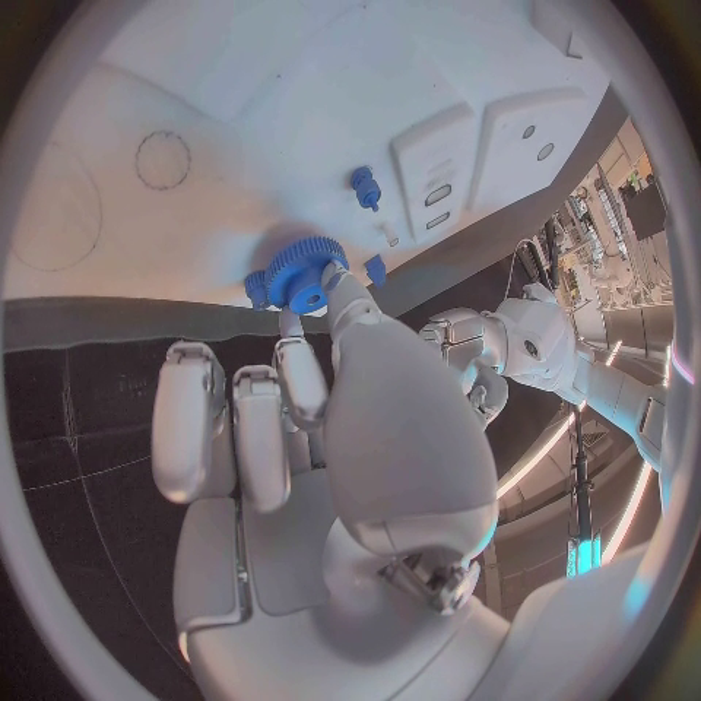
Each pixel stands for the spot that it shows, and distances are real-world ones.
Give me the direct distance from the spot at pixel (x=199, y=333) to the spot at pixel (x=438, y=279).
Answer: ~46.0 centimeters.
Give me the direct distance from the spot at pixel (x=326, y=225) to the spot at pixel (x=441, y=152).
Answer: ~8.9 centimeters.
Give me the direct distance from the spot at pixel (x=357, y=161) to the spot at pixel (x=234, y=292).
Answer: ~12.9 centimeters.
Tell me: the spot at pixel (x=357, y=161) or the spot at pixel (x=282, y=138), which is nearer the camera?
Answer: The spot at pixel (x=282, y=138).
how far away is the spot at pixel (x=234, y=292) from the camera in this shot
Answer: ~15.3 centimeters.
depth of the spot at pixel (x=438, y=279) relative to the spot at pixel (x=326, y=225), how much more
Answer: ~28.2 centimeters.
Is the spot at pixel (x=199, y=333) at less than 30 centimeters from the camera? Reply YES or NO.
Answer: YES.
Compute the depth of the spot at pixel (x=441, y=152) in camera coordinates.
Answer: ~9.0 centimeters.
